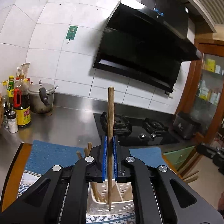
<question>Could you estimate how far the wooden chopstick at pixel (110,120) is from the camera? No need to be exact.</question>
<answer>Approximately 11cm</answer>
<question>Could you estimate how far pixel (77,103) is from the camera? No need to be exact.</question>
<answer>Approximately 88cm</answer>
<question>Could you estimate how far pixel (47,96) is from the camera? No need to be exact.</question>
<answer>Approximately 61cm</answer>
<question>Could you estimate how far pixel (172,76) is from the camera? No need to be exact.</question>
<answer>Approximately 96cm</answer>
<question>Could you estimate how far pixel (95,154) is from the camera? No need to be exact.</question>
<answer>Approximately 9cm</answer>
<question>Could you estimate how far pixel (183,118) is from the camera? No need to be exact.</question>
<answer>Approximately 93cm</answer>
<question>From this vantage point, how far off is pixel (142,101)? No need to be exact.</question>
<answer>Approximately 108cm</answer>
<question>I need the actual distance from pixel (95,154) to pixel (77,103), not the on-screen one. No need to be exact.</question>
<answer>Approximately 85cm</answer>
